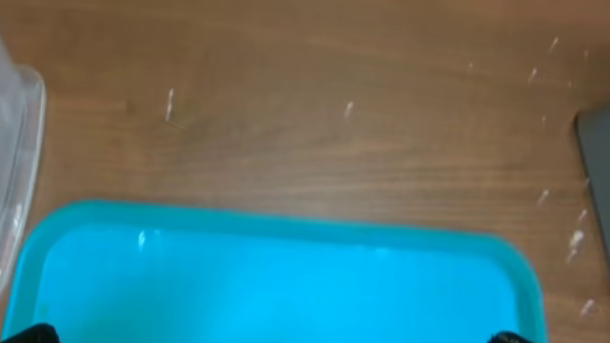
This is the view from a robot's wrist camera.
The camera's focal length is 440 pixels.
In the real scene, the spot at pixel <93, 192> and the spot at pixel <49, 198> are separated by 0.032 m, point to point.
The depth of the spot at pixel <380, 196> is 0.397 m.
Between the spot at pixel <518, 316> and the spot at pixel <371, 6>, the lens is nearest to the spot at pixel <518, 316>.
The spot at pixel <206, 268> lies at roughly 0.337 m from the camera.
